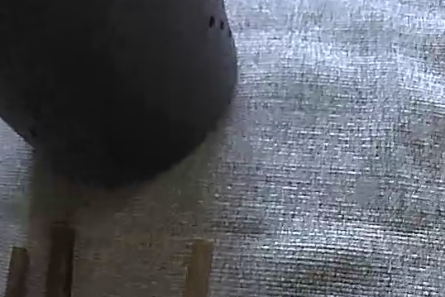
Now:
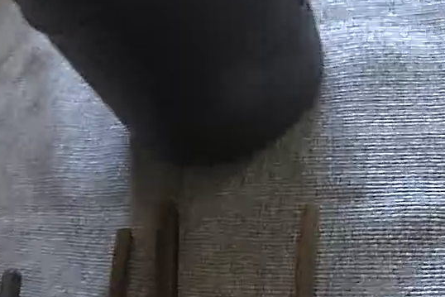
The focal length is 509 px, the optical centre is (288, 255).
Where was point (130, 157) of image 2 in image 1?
[31, 166]
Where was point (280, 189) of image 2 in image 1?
[176, 216]
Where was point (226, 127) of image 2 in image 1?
[122, 151]
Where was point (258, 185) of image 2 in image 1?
[154, 210]
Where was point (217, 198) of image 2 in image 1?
[112, 220]
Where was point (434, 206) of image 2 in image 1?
[333, 250]
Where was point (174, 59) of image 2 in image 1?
[64, 88]
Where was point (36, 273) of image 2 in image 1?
out of view
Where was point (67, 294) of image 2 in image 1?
out of view
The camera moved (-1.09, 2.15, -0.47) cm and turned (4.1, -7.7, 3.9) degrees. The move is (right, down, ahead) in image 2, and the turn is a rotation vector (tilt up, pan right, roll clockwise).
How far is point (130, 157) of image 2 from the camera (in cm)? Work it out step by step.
Match in image 1: (31, 166)
Lens distortion: too large to triangulate
Estimated depth ≈ 17.5 cm
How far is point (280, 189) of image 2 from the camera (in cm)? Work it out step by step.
Match in image 1: (176, 216)
Lens distortion: small
With the camera's turn undone = (176, 216) rotated by (-4.1, 7.7, -3.9) degrees = (245, 258)
Disparity in y = 258 − 189 = 69 px
Pixels from centre = 258 − 255 = 3 px
Depth = (focal length × move down − pixels from centre × move ahead) ÷ disparity = (509 × 2.15 − 3 × (-0.47)) ÷ 69 = (1094.35 − (-1.41)) ÷ 69 = 1095.76 ÷ 69 = 15.9 cm
